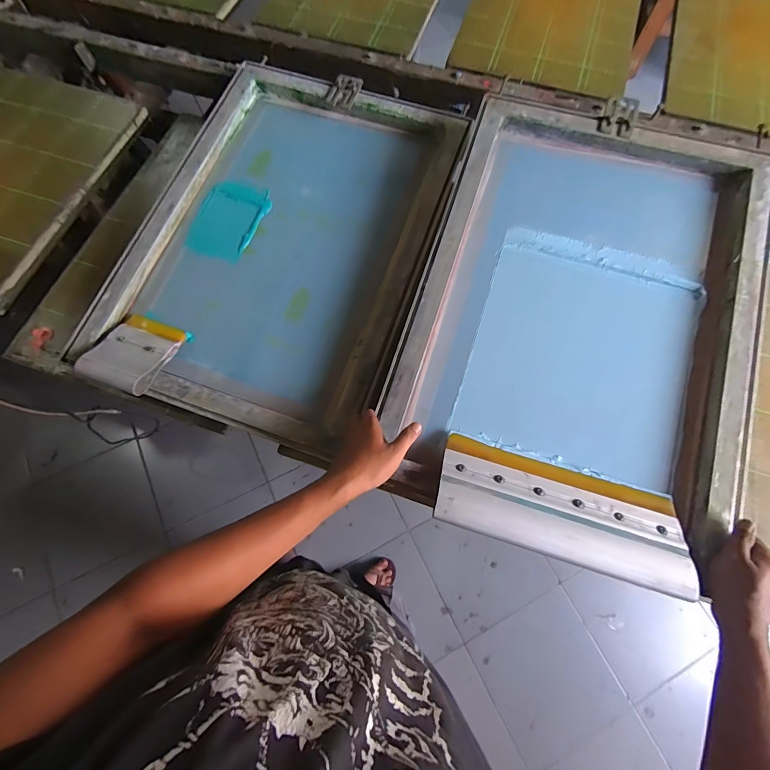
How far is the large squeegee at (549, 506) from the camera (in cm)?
47.2
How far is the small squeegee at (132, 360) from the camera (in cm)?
58.2
